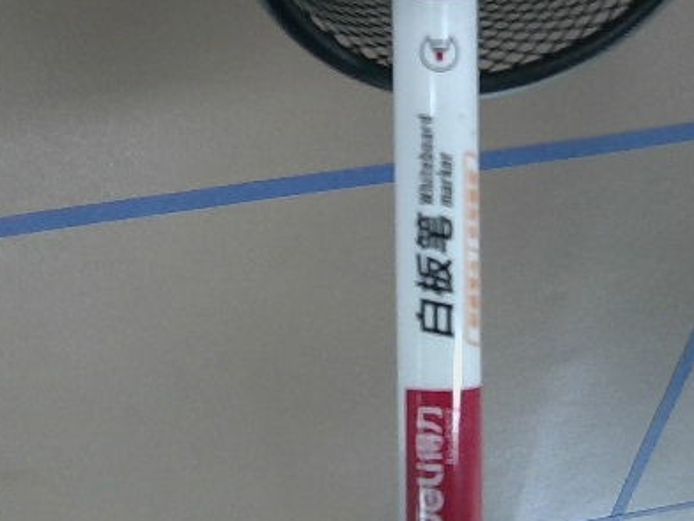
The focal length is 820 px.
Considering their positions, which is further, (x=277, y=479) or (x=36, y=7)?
(x=277, y=479)

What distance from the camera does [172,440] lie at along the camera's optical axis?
0.474 m

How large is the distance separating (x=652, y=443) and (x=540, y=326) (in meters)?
0.184

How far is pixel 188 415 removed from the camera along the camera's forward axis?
0.455m

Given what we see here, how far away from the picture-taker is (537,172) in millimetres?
343

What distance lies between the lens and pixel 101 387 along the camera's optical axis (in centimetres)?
42.5

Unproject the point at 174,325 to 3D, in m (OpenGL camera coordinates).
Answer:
(-0.081, -0.030, -0.394)

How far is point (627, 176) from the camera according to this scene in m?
0.350

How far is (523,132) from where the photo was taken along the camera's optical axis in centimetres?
32.4

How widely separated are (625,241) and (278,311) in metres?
0.168

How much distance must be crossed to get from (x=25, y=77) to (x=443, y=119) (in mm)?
196

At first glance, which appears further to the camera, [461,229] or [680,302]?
[680,302]

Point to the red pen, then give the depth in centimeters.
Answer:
(438,273), 13.5 centimeters

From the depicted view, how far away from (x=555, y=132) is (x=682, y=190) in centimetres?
7.7

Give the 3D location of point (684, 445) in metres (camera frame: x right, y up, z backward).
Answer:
(0.232, -0.127, -0.562)

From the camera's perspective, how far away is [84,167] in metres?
0.314

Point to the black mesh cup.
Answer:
[314,7]

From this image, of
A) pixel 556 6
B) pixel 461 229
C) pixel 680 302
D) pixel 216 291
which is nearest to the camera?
pixel 461 229

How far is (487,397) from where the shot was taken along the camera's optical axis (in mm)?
481
